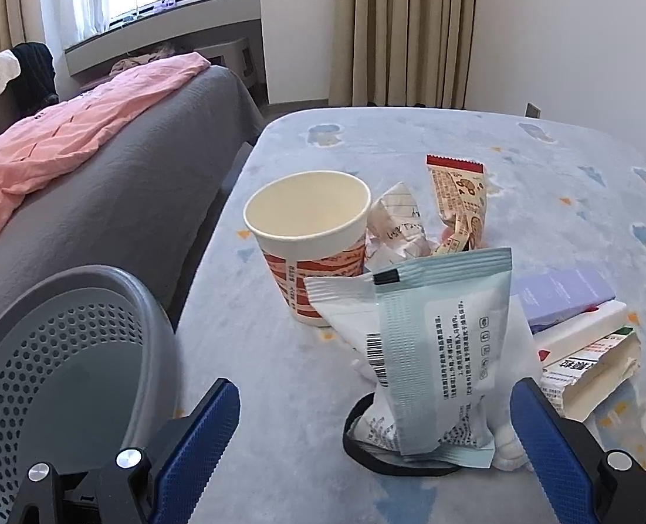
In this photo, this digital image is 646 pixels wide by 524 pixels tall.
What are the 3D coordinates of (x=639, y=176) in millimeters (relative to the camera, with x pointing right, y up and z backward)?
(490, 154, -397)

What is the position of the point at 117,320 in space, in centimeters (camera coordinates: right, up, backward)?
(-20.0, -5.1, -30.6)

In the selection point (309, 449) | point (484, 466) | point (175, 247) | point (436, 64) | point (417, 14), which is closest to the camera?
point (484, 466)

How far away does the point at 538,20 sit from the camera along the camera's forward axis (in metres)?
0.881

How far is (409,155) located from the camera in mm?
422

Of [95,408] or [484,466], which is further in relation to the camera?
[95,408]

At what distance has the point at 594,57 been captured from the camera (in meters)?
0.668

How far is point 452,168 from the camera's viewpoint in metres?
0.254

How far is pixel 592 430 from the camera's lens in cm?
15.3

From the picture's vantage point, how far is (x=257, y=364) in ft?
0.713

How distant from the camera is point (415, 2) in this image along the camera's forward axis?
4.520 ft

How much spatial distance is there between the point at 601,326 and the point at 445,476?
0.127 meters

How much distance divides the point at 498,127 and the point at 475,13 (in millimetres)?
1406

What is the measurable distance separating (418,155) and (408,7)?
1500 millimetres

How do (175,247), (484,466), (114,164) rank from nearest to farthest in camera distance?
(484,466) < (114,164) < (175,247)

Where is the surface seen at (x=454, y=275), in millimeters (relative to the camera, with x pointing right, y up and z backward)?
(45, -4, -118)

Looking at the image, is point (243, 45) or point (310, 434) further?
point (243, 45)

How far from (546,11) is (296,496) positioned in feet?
4.587

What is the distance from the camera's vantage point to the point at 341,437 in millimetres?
177

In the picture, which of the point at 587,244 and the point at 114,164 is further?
the point at 114,164

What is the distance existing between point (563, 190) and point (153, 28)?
7.690 ft

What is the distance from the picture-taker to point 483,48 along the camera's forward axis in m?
1.361

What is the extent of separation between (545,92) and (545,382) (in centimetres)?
120.9
